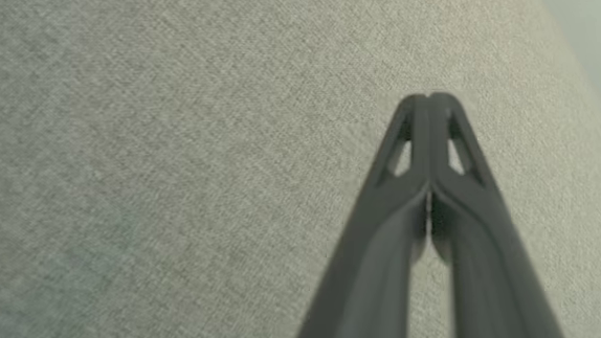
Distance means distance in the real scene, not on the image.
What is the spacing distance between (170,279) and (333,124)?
0.239ft

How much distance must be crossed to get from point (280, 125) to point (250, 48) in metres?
0.027

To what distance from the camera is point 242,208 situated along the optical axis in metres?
0.166

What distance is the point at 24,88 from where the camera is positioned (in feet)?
0.447

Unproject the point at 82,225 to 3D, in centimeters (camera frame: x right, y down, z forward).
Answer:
(-5.3, 1.3, 14.3)

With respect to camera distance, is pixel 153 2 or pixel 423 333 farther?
pixel 423 333

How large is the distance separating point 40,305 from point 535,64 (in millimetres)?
296

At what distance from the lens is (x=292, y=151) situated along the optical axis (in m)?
0.177

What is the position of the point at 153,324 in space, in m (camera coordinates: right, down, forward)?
(-0.038, 0.040, 0.152)

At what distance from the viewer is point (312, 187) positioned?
0.592 ft

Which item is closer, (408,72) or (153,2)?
(153,2)

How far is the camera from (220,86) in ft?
0.539

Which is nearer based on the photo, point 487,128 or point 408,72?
point 408,72

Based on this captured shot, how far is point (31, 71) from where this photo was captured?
0.137 metres

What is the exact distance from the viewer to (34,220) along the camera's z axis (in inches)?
5.42

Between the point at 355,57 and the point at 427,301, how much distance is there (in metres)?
0.102

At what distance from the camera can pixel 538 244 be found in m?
0.261

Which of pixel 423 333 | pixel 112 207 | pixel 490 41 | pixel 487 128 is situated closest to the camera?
pixel 112 207

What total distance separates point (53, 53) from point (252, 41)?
0.058 metres

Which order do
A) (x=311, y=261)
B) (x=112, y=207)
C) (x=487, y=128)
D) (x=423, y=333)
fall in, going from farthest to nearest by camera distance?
1. (x=487, y=128)
2. (x=423, y=333)
3. (x=311, y=261)
4. (x=112, y=207)

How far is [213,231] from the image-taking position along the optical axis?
0.527 feet

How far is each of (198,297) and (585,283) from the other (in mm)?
243

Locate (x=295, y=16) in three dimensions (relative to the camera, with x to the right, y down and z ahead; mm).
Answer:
(-2, -56, 184)
